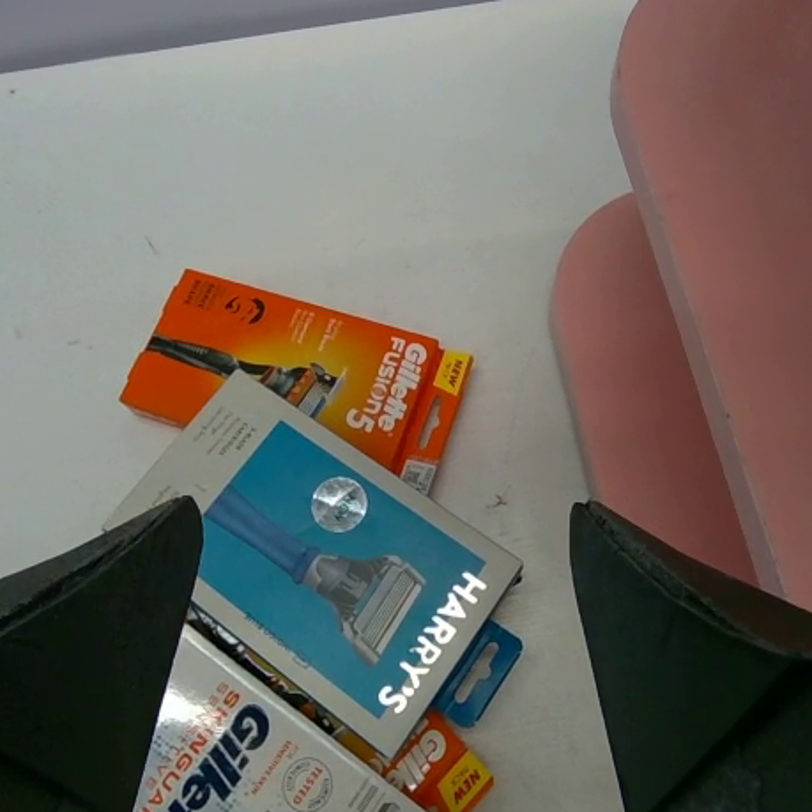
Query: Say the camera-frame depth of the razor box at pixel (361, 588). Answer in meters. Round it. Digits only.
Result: 0.34
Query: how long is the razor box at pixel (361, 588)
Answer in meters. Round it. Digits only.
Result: 0.19
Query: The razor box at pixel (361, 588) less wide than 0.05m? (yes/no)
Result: No.
